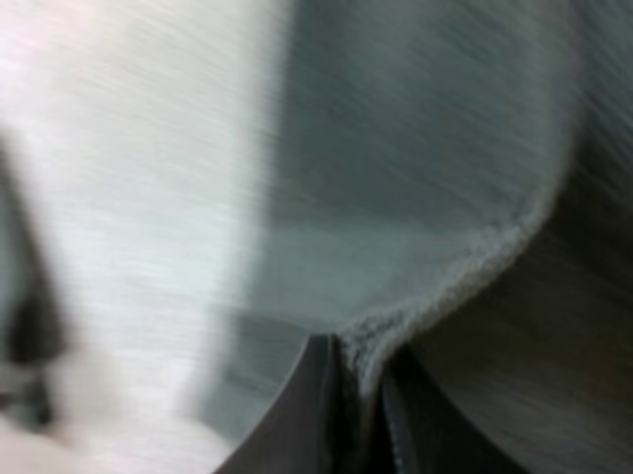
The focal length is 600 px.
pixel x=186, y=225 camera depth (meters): 0.185
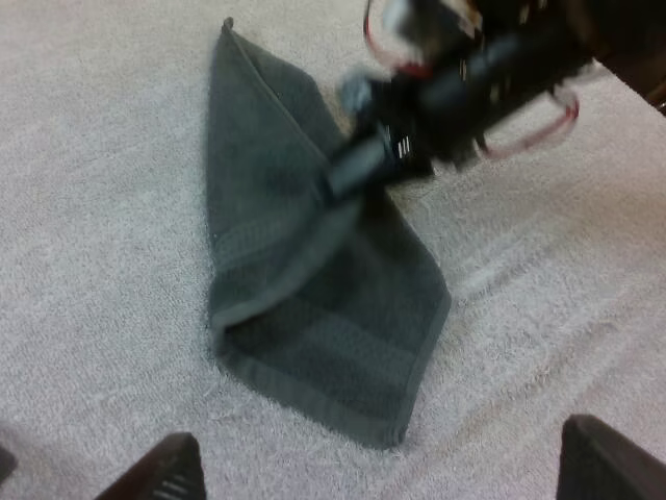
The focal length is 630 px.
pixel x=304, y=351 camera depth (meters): 0.403
